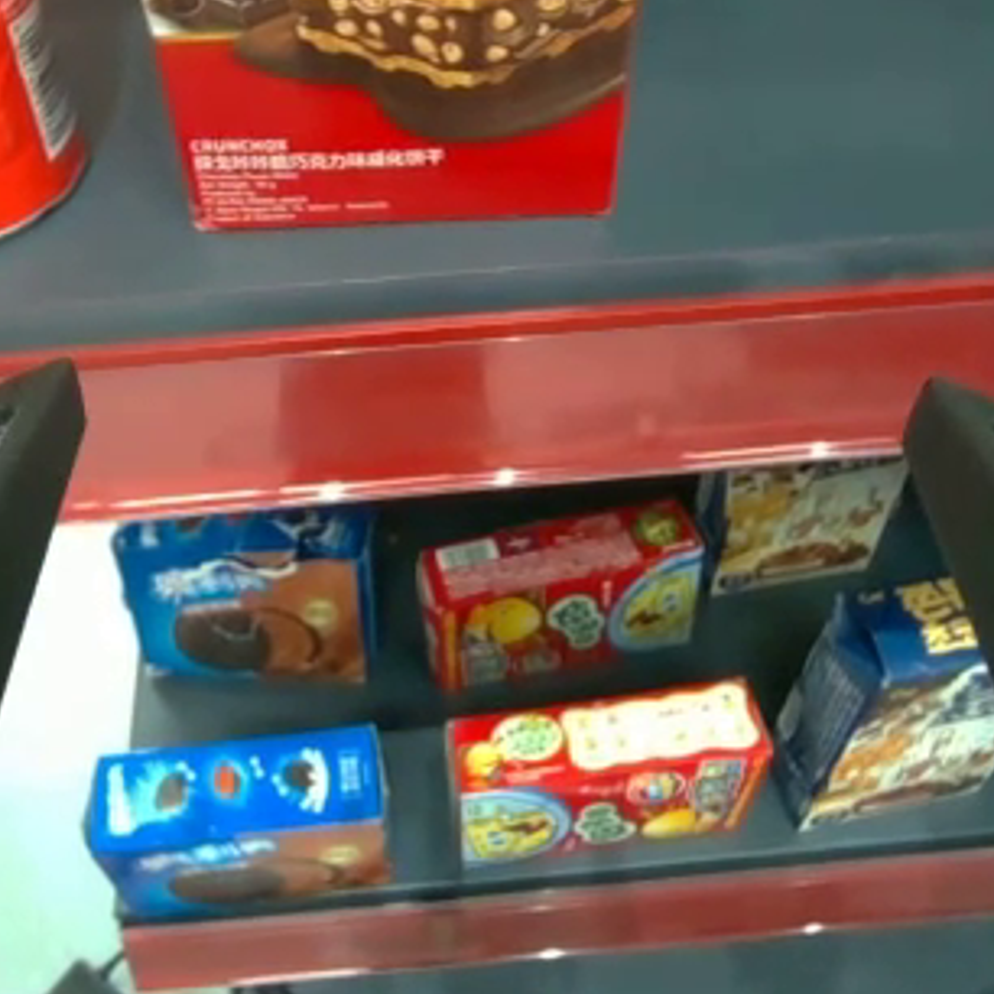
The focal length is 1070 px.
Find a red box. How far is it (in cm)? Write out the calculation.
Pixel: (622, 768)
Opposite edges: (460, 793), (772, 750)
Size in the image = √((772 - 460)² + (793 - 750)²) = 315 px
True size ≈ 14.4 cm
Distance = focal length × true size / size in the image = 1070 × 14.4 / 315 = 48.9 cm
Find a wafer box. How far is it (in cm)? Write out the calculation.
Pixel: (391, 11)
Opposite edges: (157, 50), (628, 50)
Size in the image = 628 - 157 = 471 px
True size ≈ 9.2 cm
Distance = focal length × true size / size in the image = 1070 × 9.2 / 471 = 20.9 cm
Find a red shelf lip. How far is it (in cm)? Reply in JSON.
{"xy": [969, 881], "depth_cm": 52.8}
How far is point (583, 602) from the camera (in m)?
0.560
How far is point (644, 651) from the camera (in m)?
0.600
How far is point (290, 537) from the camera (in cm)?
54.5
